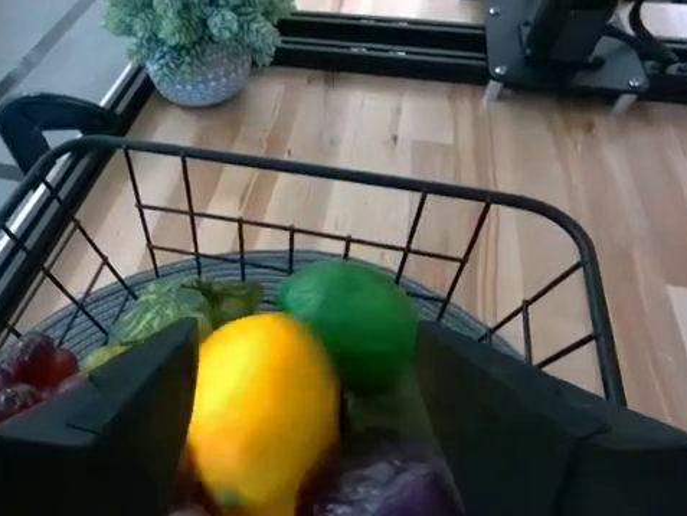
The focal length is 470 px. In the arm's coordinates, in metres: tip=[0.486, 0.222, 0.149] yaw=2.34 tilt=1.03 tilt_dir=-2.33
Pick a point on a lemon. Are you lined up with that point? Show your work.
Lemon: pixel (259, 408)
Where the gripper would land if it went straight down: (316, 420)
Error right in the picture ≈ -0.018 m
Error up in the picture ≈ 0.001 m
Picture right, in the arm's axes = (cos(yaw), sin(yaw)) = (cos(2.34), sin(2.34)) = (-0.696, 0.718)
Picture up, in the arm's axes = (-sin(yaw), cos(yaw)) = (-0.718, -0.696)
Move = error right * picture right + error up * picture up = -0.018 * (-0.696, 0.718) + 0.001 * (-0.718, -0.696) = (0.012, -0.014) m
Goal = tip + move = (0.486, 0.222) + (0.012, -0.014) = (0.498, 0.208) m
Distance to move = sqrt(0.012^2 + (-0.014)^2) = 0.018 m
Lined up (within 0.02 m)? 0.018 < 0.02, so yes
